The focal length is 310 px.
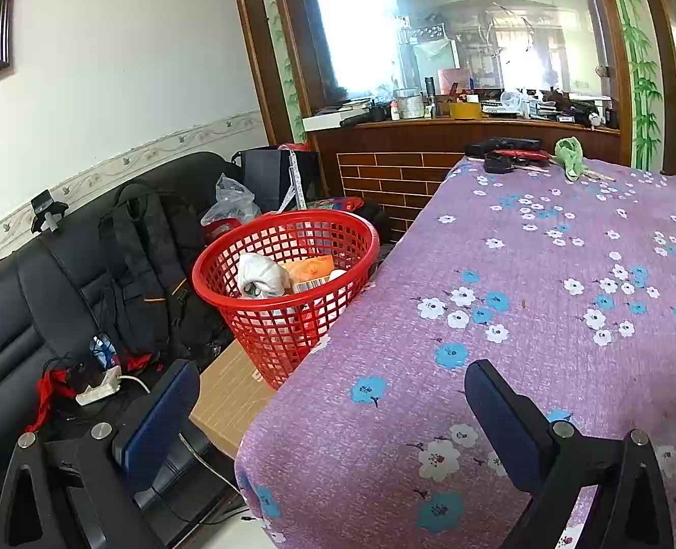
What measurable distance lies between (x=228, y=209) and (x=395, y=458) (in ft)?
3.458

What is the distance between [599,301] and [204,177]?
4.226ft

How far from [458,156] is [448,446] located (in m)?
0.964

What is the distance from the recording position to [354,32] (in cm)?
107.7

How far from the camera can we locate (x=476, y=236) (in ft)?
1.165

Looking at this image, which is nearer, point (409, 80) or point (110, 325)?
point (110, 325)

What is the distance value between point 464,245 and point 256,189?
3.226 feet

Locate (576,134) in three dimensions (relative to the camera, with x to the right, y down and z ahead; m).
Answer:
(0.724, -0.417, 0.673)

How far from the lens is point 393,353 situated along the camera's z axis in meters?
0.221

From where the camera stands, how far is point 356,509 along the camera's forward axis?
12.9 cm

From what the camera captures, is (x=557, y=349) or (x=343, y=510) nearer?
(x=343, y=510)

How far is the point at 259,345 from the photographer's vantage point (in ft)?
1.019

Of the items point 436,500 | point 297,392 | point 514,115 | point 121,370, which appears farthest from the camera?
point 514,115

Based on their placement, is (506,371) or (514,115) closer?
(506,371)

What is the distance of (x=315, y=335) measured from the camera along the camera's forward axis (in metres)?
0.298

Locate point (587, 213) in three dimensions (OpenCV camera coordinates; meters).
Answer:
(0.385, -0.093, 0.363)

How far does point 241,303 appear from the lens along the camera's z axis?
0.842 ft

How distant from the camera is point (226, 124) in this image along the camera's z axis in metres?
1.430

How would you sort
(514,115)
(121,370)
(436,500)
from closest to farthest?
(436,500), (121,370), (514,115)

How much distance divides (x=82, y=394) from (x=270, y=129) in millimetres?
1350

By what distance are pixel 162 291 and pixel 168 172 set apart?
0.598 m

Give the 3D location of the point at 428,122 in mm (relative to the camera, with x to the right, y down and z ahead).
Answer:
(298, -498, 917)

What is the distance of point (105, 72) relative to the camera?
84.5 centimetres
